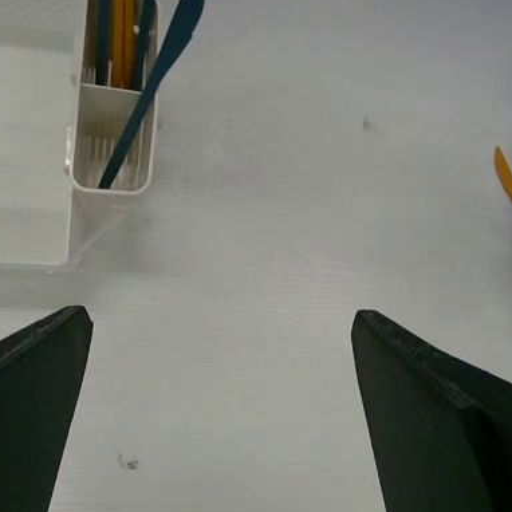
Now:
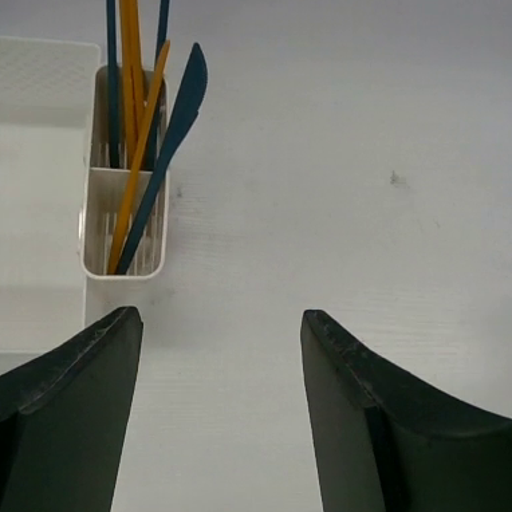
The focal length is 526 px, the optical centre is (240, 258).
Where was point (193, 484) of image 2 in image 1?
[163, 403]
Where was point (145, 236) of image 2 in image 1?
[126, 162]
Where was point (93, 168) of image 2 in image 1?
[83, 84]
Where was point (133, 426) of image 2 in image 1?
[107, 347]
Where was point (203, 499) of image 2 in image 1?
[171, 416]
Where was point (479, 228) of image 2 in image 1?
[443, 178]
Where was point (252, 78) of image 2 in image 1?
[237, 14]
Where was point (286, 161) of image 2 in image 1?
[265, 100]
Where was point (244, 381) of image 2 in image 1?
[215, 309]
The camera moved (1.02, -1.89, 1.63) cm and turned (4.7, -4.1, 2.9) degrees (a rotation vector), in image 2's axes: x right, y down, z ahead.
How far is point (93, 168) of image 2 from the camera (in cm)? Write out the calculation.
In image 1: (83, 84)
Lens distortion: small
With the camera's turn undone = (83, 84) rotated by (-4.7, 4.1, -2.9) degrees = (119, 140)
Parallax in y = 140 - 168 = -28 px
Pixels from centre = 140 - 258 = -118 px
Depth = (focal length * move down - pixels from centre * move ahead) / parallax = (526 * (-1.89) - (-118) * 1.63) / (-28) = (-994.14 - (-192.34)) / (-28) = -801.8 / (-28) = 28.6 cm
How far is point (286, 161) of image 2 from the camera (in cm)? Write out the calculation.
In image 1: (265, 100)
Lens distortion: small
With the camera's turn undone = (265, 100) rotated by (-4.7, 4.1, -2.9) degrees = (295, 143)
Parallax in y = 143 - 161 = -18 px
Pixels from centre = 143 - 258 = -115 px
Depth = (focal length * move down - pixels from centre * move ahead) / parallax = (526 * (-1.89) - (-115) * 1.63) / (-18) = (-994.14 - (-187.45)) / (-18) = -806.69 / (-18) = 44.8 cm
